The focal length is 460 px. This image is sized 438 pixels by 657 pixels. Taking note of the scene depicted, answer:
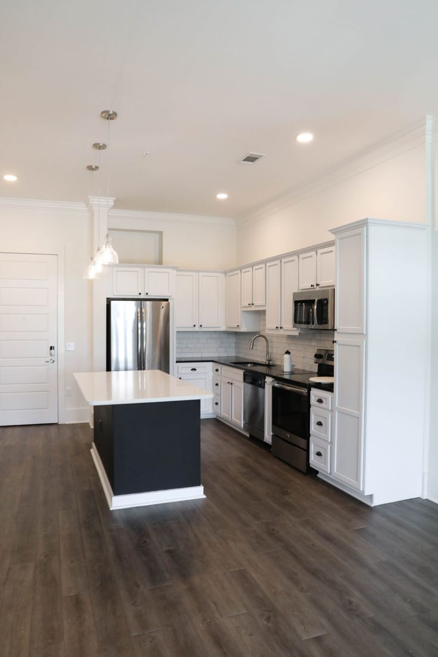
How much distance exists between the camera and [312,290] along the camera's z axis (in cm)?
464

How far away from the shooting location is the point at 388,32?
2.56 m

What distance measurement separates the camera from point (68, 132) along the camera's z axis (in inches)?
156

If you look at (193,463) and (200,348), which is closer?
(193,463)

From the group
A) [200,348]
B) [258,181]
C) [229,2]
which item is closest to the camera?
[229,2]

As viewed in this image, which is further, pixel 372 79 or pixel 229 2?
pixel 372 79

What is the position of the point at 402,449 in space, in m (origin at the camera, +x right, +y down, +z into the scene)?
(1.47, 0.97, 3.68)

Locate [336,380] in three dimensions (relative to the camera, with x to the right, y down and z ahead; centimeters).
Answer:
(99, 44, 386)

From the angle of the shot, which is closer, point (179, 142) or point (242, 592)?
point (242, 592)

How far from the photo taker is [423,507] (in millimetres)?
3582

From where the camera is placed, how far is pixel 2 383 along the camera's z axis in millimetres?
6180

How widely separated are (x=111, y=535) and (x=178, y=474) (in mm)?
762

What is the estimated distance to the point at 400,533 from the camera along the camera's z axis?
124 inches

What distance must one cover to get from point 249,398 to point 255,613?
10.8 feet

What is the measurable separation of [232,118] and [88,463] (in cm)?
354

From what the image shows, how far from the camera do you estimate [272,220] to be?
6.22 metres

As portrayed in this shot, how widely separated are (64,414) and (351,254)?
181 inches

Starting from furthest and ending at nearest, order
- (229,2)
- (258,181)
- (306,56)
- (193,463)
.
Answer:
(258,181), (193,463), (306,56), (229,2)

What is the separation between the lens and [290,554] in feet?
9.45

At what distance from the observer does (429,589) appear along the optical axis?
8.16 feet

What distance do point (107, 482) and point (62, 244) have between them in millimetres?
3719

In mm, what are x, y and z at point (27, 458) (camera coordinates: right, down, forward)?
(-2010, 1365, 4820)

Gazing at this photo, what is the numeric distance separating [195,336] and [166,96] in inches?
171
